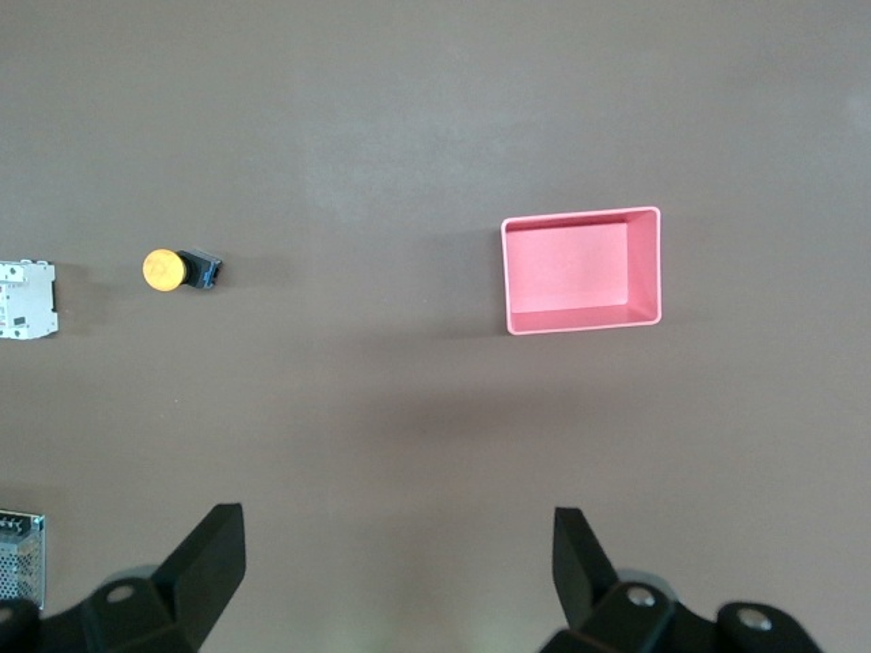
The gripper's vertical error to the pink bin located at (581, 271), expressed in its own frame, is 2.9in up.
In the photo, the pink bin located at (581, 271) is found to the right of the gripper.
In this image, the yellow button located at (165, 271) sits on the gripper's left.
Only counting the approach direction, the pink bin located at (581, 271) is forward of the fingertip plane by 15.7in.
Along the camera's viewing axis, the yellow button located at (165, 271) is 19.1in out.
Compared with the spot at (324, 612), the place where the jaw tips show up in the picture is higher.
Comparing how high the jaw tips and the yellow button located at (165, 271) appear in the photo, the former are lower.
